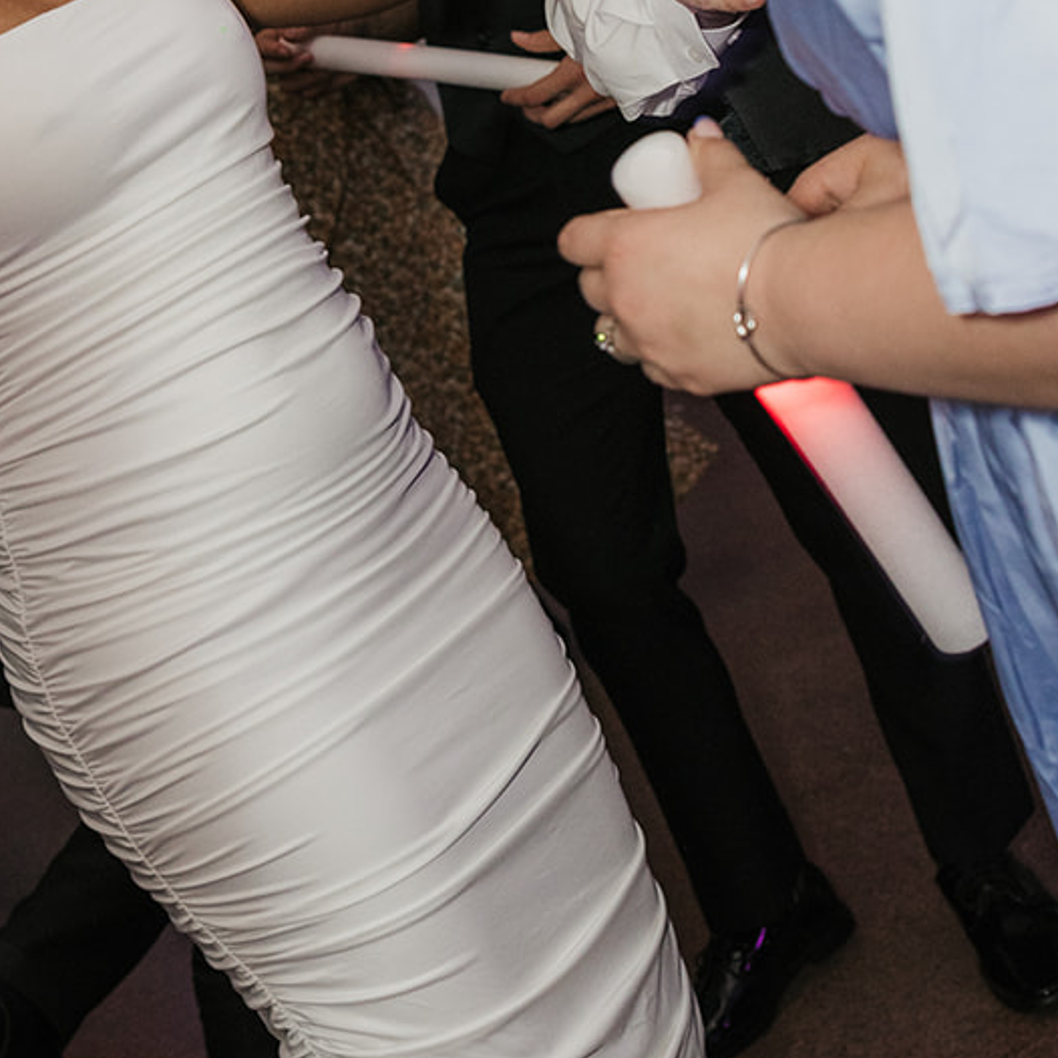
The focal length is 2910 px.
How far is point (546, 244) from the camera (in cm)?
285.6
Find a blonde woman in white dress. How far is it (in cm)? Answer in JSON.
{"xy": [198, 519], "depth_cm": 198.0}
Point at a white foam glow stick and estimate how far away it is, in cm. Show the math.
Location: (837, 439)
Endpoints: (638, 137), (980, 646)
Size in the image = √((980 - 638)² + (646 - 137)²) = 613 px
Real size ≈ 34.0 cm
Distance = focal length · real size / size in the image = 2910 · 34.0 / 613 = 161.4 cm
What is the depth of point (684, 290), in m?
1.517
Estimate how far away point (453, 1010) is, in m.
1.963
